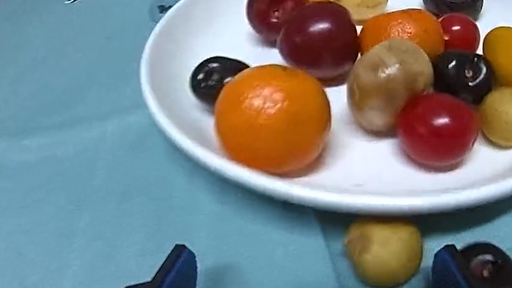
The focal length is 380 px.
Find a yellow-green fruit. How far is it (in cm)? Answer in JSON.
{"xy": [382, 248], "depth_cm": 11.9}
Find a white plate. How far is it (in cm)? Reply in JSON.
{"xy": [362, 172], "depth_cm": 15.7}
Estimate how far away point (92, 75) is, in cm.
23.2
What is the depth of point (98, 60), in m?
0.245
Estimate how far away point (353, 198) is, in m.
0.114
